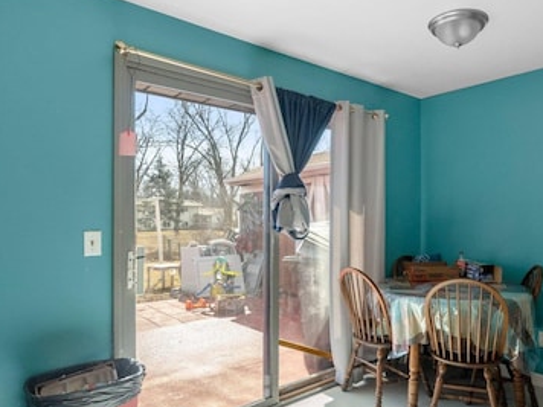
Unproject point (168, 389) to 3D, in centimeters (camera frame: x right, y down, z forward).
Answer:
(-56, 106, 249)

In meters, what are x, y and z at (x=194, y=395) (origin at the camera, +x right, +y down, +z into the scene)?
(-0.43, 1.15, 2.57)

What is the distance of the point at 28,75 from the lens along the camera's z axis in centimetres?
213

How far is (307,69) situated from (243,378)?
2.17 meters

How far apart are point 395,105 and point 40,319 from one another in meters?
2.94

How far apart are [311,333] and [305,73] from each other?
75.3 inches

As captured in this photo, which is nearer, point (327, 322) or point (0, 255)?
point (0, 255)

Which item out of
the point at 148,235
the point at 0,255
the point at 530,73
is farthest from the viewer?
the point at 530,73

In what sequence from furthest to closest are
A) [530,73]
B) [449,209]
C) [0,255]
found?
[449,209]
[530,73]
[0,255]

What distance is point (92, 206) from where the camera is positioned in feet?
7.37

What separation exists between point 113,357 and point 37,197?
2.79 feet

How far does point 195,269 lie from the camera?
8.51 ft

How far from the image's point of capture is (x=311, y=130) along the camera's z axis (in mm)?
2880

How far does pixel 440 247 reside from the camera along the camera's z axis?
3511mm

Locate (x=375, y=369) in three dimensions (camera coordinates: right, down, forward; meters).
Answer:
(0.71, 1.11, 2.66)

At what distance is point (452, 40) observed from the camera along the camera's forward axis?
228cm

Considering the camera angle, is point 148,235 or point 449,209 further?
point 449,209

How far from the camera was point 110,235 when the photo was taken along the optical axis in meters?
2.29

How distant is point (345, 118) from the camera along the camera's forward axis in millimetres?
3050

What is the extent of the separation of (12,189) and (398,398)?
2514 mm

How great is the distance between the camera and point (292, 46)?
2788 millimetres

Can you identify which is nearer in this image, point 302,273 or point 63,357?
point 63,357

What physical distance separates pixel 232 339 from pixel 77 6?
6.52 ft
